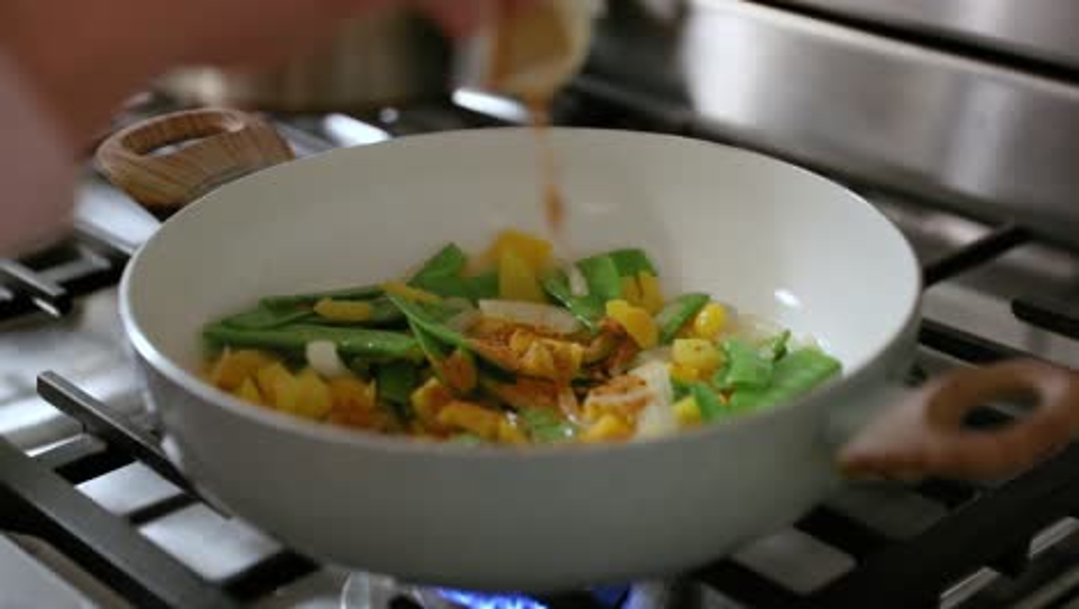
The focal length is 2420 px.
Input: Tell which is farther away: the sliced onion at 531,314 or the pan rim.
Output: sliced onion
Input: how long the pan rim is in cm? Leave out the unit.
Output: 25.1
